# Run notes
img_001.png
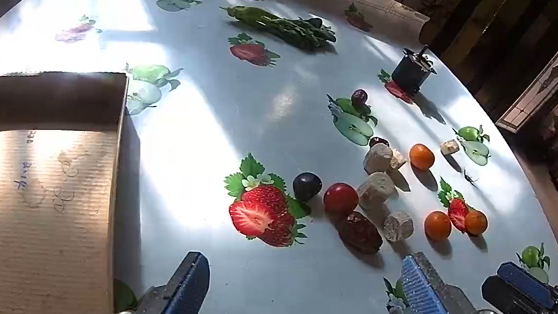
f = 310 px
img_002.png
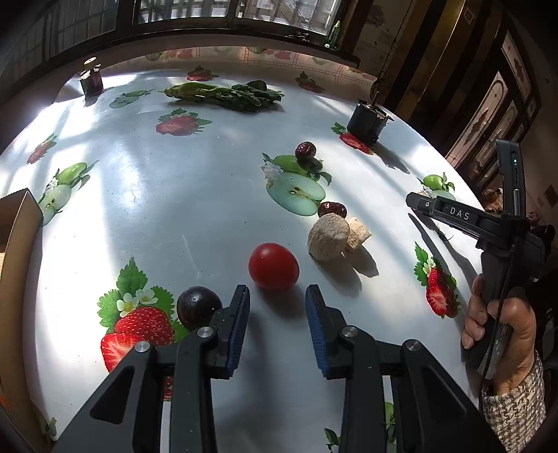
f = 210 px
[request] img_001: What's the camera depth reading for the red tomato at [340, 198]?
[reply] 0.271 m
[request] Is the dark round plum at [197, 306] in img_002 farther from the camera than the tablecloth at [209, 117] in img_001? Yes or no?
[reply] No
